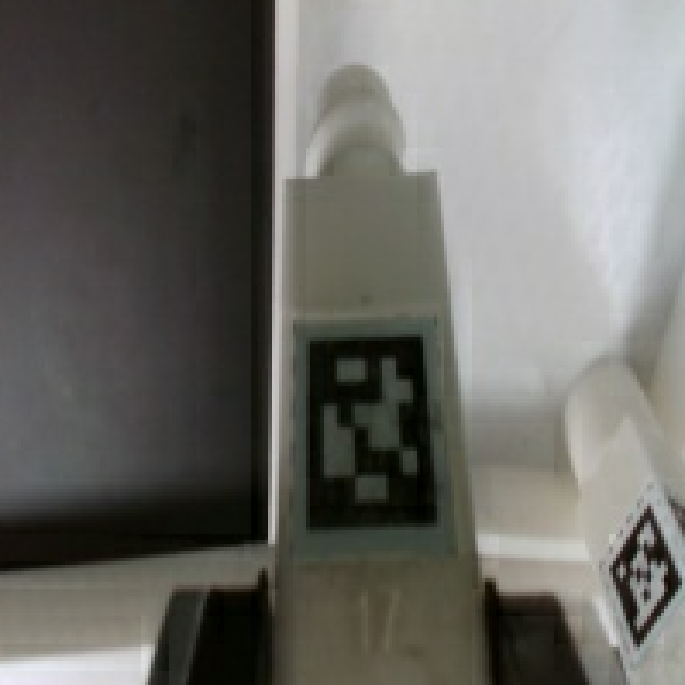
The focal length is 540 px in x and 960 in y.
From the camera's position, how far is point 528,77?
188mm

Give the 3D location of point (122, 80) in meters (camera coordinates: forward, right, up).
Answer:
(0.184, -0.074, 0.050)

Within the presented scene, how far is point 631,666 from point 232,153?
166 mm

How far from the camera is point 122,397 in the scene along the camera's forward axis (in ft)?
0.739

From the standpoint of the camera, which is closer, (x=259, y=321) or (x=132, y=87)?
(x=132, y=87)

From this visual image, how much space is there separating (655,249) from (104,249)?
0.211 metres

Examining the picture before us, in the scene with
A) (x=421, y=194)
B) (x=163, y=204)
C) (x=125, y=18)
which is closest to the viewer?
(x=421, y=194)

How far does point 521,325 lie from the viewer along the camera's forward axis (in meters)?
0.221

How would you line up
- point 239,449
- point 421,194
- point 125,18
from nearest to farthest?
1. point 421,194
2. point 125,18
3. point 239,449

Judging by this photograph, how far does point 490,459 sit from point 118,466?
162 millimetres

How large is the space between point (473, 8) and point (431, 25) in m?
0.014

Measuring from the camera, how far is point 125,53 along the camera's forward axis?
0.594 feet

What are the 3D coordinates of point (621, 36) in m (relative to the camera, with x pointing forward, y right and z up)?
(0.185, 0.095, 0.059)

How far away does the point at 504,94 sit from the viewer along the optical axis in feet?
0.623

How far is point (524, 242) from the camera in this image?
209 millimetres

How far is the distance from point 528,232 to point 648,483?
2.53 inches

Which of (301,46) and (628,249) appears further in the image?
(628,249)

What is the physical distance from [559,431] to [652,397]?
3.8 centimetres

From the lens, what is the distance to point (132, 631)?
234mm

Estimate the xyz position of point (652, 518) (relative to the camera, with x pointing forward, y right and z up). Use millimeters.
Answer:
(183, 103, -33)

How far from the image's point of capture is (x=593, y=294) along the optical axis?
8.57 inches

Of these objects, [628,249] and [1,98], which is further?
[628,249]

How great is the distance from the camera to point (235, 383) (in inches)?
8.89
